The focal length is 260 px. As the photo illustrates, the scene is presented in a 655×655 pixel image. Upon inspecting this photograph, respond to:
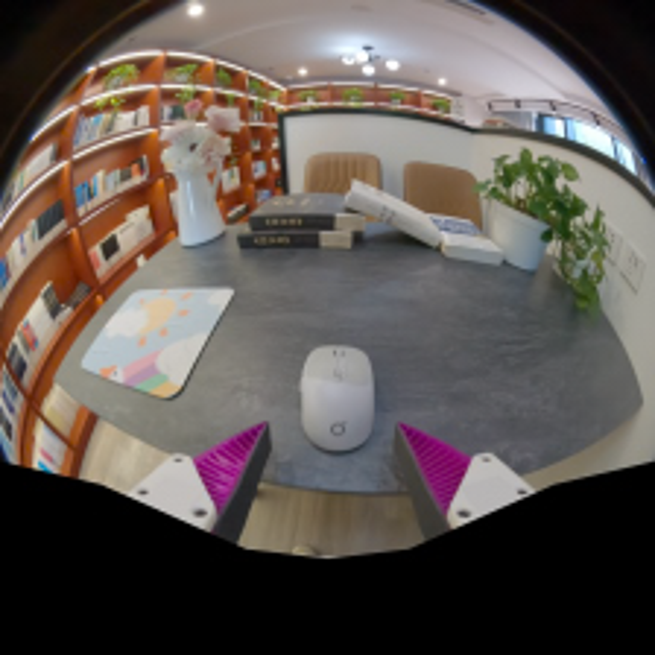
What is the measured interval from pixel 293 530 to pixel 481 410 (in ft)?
2.640

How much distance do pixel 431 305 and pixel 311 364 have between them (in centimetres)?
20.6

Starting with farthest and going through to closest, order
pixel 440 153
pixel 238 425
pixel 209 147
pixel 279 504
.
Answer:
pixel 440 153, pixel 279 504, pixel 209 147, pixel 238 425

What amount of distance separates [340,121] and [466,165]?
77.9 cm

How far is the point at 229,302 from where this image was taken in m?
0.357

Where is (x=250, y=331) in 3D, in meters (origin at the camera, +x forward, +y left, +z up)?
(0.309, 0.097, -0.006)

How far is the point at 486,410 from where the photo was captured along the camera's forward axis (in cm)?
21.2

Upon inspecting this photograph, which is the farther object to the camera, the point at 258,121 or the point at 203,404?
the point at 258,121

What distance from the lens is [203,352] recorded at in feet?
0.929

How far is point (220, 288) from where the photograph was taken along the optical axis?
390mm

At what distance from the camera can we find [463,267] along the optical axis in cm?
42.9

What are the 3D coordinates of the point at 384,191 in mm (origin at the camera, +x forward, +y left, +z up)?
(1331, -331, 795)

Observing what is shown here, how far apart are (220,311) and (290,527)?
2.571ft

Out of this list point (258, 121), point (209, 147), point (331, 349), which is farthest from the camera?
point (258, 121)

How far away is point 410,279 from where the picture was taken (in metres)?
0.393

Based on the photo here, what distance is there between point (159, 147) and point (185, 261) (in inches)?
63.28

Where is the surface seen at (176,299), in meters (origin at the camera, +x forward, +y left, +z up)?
(0.369, 0.250, 0.045)

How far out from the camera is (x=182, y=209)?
50.0 cm

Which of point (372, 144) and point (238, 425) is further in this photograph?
point (372, 144)

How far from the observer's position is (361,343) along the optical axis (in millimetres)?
290

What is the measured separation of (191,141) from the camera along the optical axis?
14.55 inches

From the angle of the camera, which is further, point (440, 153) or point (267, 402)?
point (440, 153)

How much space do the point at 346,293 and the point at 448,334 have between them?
0.153 metres
